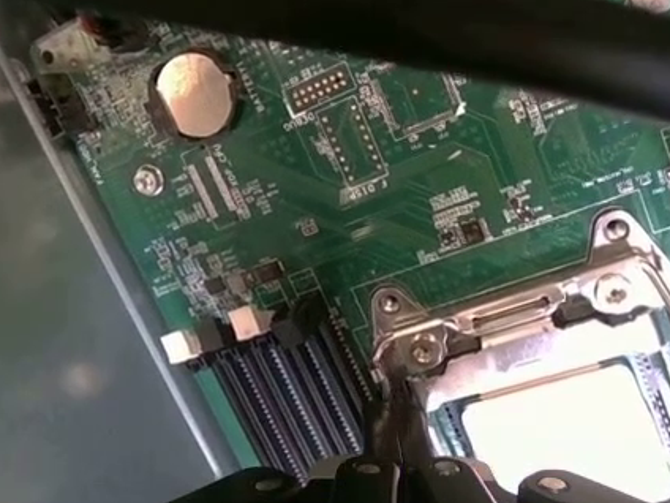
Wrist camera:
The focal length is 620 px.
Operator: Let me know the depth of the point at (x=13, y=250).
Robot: The point at (x=13, y=250) sits 14.0 centimetres from the camera.
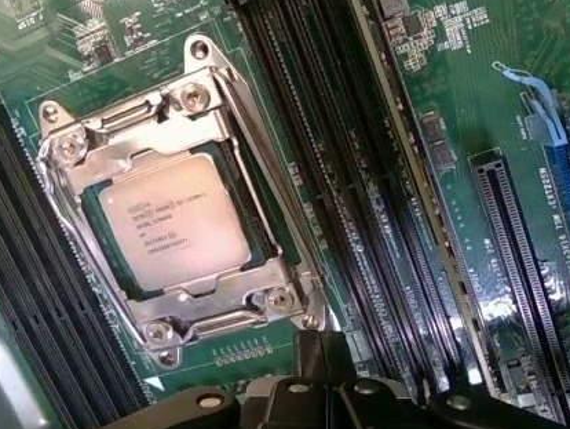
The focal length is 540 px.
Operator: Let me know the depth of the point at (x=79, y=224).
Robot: The point at (x=79, y=224) sits 18.5 centimetres from the camera.
